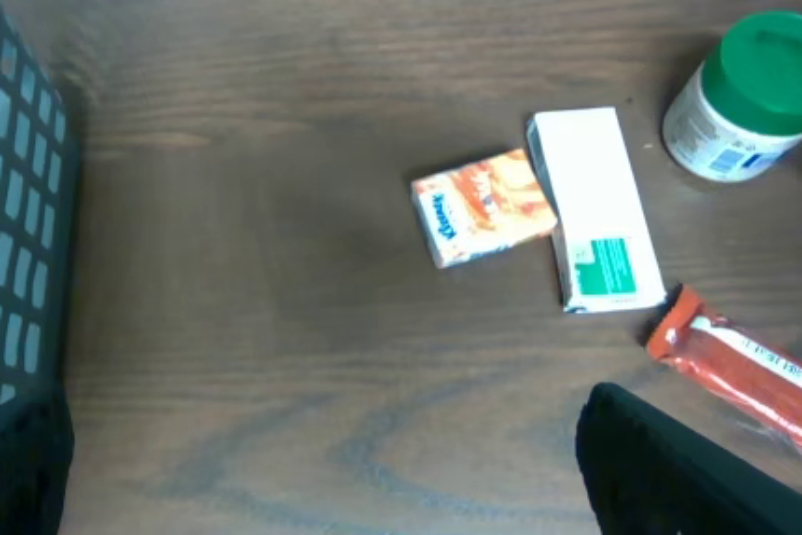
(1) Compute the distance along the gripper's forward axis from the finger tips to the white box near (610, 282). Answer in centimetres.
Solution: 21.5 centimetres.
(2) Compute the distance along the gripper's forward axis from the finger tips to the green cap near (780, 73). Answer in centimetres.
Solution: 24.0 centimetres.
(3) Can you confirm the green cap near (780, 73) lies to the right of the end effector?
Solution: Yep.
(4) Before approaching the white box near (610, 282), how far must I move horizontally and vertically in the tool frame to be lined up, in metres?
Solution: 0.162 metres to the right, then 0.118 metres down.
